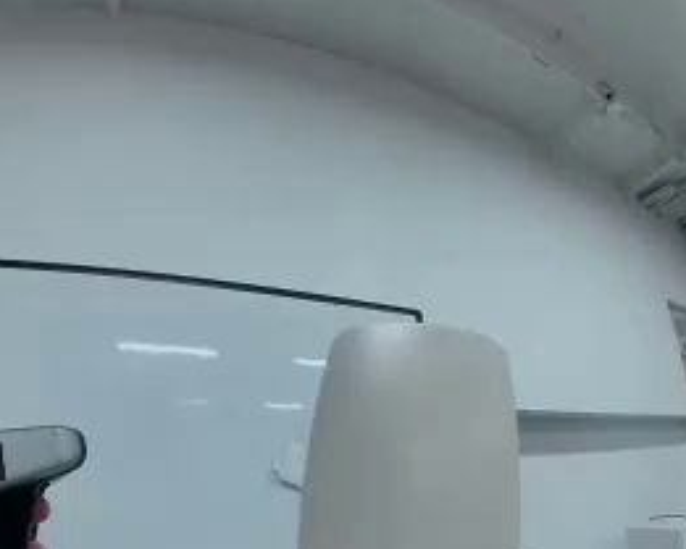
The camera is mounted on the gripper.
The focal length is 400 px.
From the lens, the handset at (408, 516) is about 67 millimeters away.
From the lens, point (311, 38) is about 2075 millimeters away.
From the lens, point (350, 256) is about 1400 millimeters away.
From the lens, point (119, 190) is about 1240 millimeters away.
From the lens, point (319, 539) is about 72 millimeters away.
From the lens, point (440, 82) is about 2225 millimeters away.
